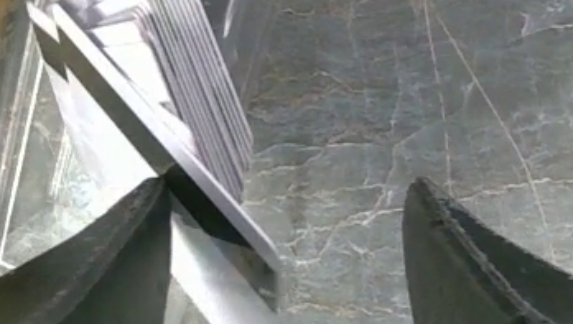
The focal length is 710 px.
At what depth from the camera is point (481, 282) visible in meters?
0.092

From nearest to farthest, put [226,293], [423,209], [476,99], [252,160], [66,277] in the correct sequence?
1. [66,277]
2. [423,209]
3. [226,293]
4. [476,99]
5. [252,160]

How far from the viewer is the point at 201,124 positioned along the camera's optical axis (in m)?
0.141

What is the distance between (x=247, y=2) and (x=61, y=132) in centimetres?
7.5

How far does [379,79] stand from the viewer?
19.9cm

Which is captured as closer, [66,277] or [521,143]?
[66,277]

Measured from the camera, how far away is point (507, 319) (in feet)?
0.261

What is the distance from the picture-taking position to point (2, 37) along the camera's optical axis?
0.708 feet

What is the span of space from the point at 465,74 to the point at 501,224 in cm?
4.5

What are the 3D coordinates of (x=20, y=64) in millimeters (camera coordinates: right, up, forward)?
(-83, 31, 222)

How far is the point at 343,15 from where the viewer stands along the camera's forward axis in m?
0.196

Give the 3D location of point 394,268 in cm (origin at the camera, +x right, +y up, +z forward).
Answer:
(3.3, -3.2, 21.6)

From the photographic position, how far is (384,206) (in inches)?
8.28

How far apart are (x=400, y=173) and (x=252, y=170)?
0.044 metres

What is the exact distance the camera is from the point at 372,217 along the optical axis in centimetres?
21.2

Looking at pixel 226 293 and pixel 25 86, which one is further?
pixel 25 86

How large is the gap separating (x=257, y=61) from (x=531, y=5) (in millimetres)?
77

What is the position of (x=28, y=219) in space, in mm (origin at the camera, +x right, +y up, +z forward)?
(-86, -19, 241)

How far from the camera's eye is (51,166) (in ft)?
0.763

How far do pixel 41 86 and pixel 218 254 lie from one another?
0.355ft

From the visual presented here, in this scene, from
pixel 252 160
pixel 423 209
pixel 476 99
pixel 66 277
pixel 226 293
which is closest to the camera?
pixel 66 277

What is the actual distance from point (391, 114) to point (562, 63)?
4.8cm

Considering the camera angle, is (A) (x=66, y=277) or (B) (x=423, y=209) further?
(B) (x=423, y=209)
